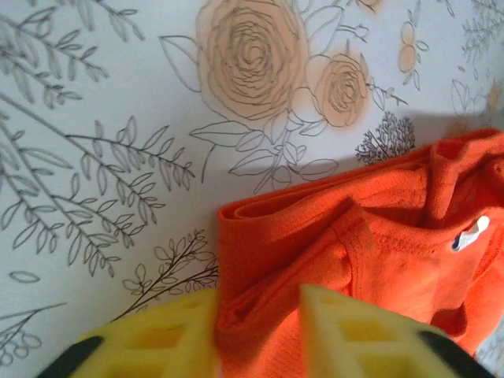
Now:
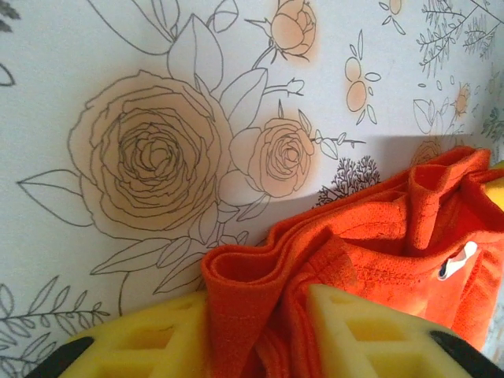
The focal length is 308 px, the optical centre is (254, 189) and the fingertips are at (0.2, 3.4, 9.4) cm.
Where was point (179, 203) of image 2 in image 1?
[261, 99]
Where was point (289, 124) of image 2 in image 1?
[351, 63]
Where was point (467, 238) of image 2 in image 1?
[480, 212]
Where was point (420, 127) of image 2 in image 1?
[454, 107]
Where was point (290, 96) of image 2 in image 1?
[357, 39]
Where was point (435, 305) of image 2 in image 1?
[447, 276]
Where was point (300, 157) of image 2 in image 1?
[355, 97]
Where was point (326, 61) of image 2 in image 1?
[388, 18]
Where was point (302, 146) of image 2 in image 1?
[358, 87]
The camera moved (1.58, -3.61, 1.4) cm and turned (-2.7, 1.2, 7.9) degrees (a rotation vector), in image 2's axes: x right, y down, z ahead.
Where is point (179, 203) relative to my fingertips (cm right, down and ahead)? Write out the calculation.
In image 1: (261, 99)
Lens distortion: small
Without the rotation = (261, 99) rotated by (2.7, -1.2, -7.9) degrees = (241, 83)
Shift in y = 83 - 203 = -120 px
Pixels from centre = 83 - 189 = -106 px
Depth = (focal length * move down - pixels from centre * move ahead) / shift = (308 * (-3.61) - (-106) * 1.4) / (-120) = (-1111.88 - (-148.4)) / (-120) = -963.48 / (-120) = 8.0 cm
Right of the camera = (x - centre x) * depth / focal length = (179 - 254) * 8.0 / 308 = -1.9 cm
Down from the camera = (y - centre y) * depth / focal length = (203 - 189) * 8.0 / 308 = 0.4 cm
Offset = (right, down, depth) - fingertips = (-1.9, 0.4, 8.0) - (0.2, 3.4, 9.4) = (-2.1, -3.0, -1.4) cm
Between the fingers? no
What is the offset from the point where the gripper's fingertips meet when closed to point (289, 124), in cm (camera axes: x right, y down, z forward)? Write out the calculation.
In image 1: (351, 63)
Lens distortion: small
Without the rotation = (351, 63) rotated by (2.7, -1.2, -7.9) degrees = (327, 35)
Shift in y = 35 - 124 = -89 px
Pixels from centre = 35 - 189 = -154 px
Depth = (focal length * move down - pixels from centre * move ahead) / shift = (308 * (-3.61) - (-154) * 1.4) / (-89) = (-1111.88 - (-215.6)) / (-89) = -896.28 / (-89) = 10.1 cm
Right of the camera = (x - centre x) * depth / focal length = (289 - 254) * 10.1 / 308 = 1.1 cm
Down from the camera = (y - centre y) * depth / focal length = (124 - 189) * 10.1 / 308 = -2.1 cm
Offset = (right, down, depth) - fingertips = (1.1, -2.1, 10.1) - (0.2, 3.4, 9.4) = (0.9, -5.5, 0.7) cm
Between the fingers? no
